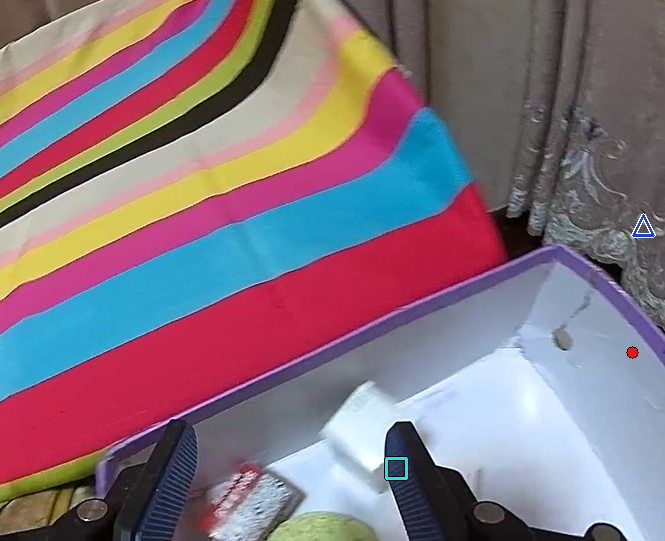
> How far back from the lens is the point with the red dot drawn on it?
approx. 217 millimeters
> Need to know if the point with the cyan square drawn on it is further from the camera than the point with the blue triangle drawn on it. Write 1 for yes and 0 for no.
0
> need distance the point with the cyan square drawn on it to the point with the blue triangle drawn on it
approx. 961 millimeters
